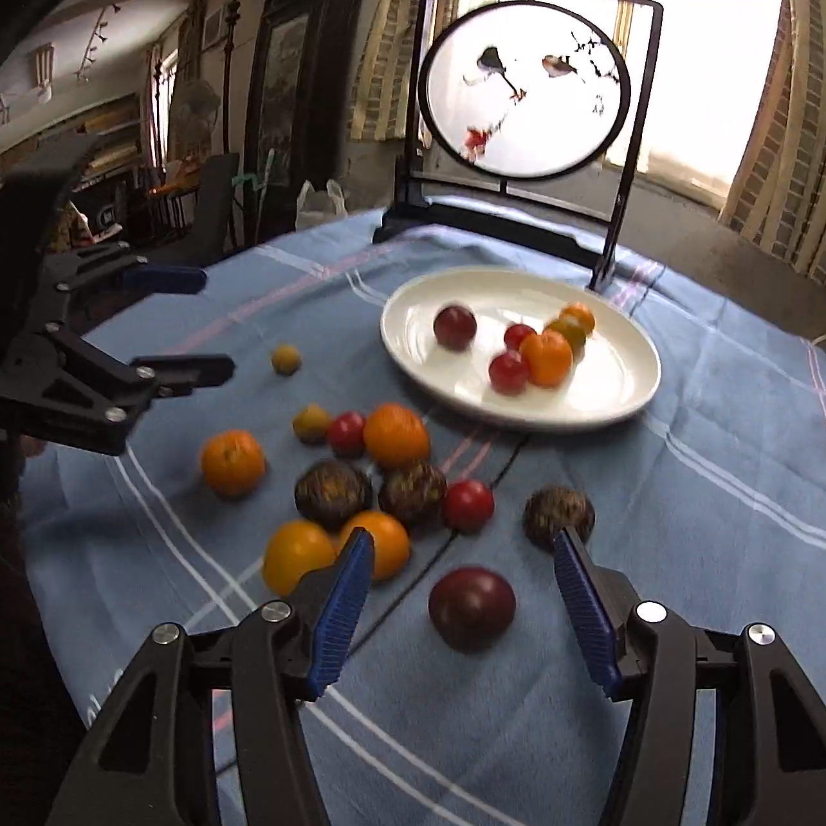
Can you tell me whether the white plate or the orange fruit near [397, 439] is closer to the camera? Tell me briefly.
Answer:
The orange fruit, by the look of it.
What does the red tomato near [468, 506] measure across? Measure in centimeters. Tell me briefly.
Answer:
Close to 3 centimetres.
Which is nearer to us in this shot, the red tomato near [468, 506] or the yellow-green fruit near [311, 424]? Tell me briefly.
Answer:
the red tomato
